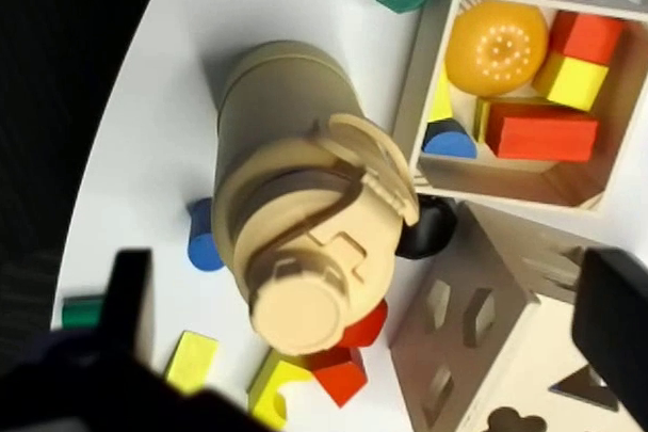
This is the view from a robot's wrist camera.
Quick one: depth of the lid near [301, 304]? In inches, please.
12.2 in
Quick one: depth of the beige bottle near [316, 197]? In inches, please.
12.8 in
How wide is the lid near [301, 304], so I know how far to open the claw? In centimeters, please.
4.0 cm
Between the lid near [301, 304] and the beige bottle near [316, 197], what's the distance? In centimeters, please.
4.5 cm
